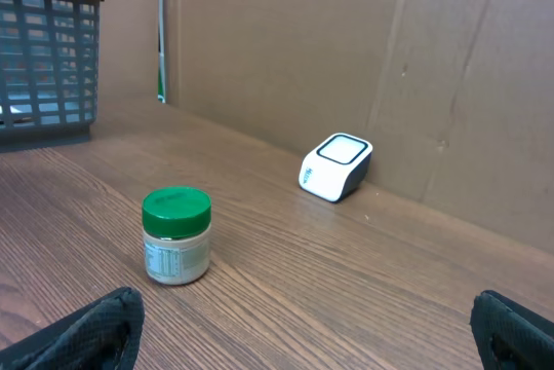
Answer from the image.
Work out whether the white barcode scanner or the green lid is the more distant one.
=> The white barcode scanner.
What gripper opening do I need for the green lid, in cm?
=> 6.2 centimetres.
